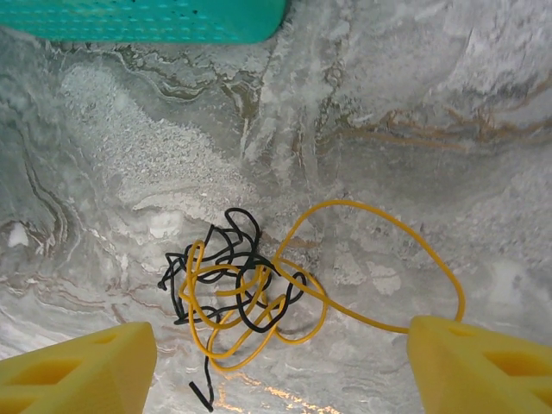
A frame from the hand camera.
> need to line the fingers up with the teal basket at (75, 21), which way, left or right?
The answer is left.
> Compute the depth of the teal basket in camera coordinates. Give it in millimeters.
Around 182 millimetres.
